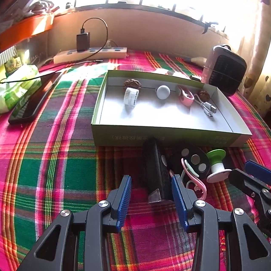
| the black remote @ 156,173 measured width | 2.4 centimeters |
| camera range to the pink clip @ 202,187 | 11.8 centimeters |
